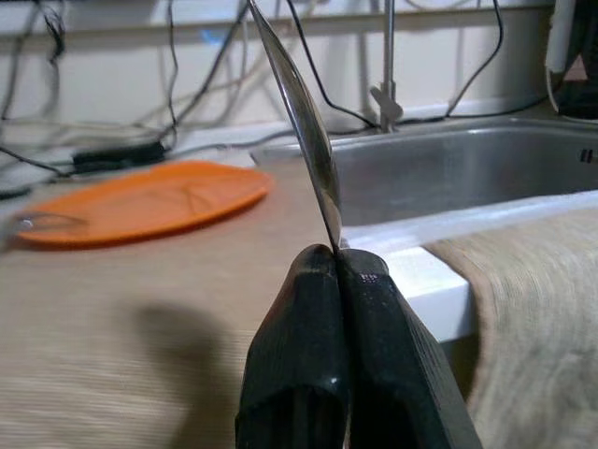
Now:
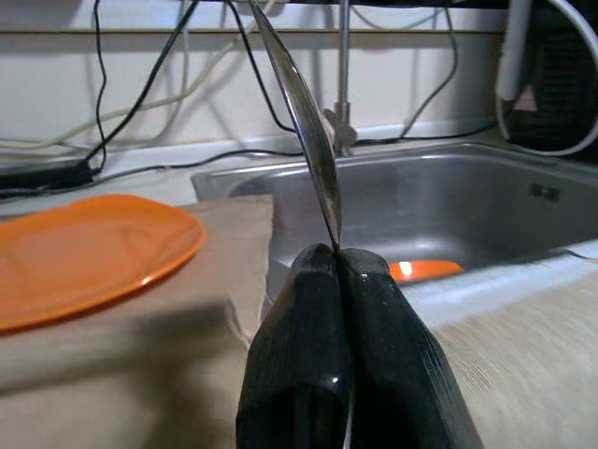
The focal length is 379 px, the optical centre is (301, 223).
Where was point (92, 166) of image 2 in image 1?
[163, 145]
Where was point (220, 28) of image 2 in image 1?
[275, 17]
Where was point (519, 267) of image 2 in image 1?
[555, 196]
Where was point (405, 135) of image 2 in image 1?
[450, 113]
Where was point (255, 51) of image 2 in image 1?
[308, 37]
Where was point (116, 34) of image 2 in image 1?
[185, 28]
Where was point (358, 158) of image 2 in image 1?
[404, 134]
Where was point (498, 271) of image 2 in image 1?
[535, 199]
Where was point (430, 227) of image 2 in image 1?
[476, 201]
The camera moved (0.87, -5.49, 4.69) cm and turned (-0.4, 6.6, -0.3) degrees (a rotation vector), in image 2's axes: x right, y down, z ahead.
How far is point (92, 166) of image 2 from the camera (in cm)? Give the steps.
In image 1: (163, 145)
Lens distortion: small
With the camera's turn undone = (163, 145) rotated by (0.4, -6.6, 0.3) degrees = (111, 137)
Disparity in y = 137 - 166 = -29 px
Pixels from centre = 137 - 223 = -86 px
Depth = (focal length * move down - pixels from centre * move ahead) / disparity = (379 * (-5.49) - (-86) * 4.69) / (-29) = (-2080.71 - (-403.34)) / (-29) = -1677.37 / (-29) = 57.8 cm
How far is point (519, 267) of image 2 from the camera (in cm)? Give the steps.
In image 1: (555, 196)
Lens distortion: small
With the camera's turn undone = (555, 196) rotated by (0.4, -6.6, 0.3) degrees = (496, 196)
Disparity in y = 196 - 267 = -71 px
Pixels from centre = 196 - 223 = -27 px
Depth = (focal length * move down - pixels from centre * move ahead) / disparity = (379 * (-5.49) - (-27) * 4.69) / (-71) = (-2080.71 - (-126.63)) / (-71) = -1954.08 / (-71) = 27.5 cm
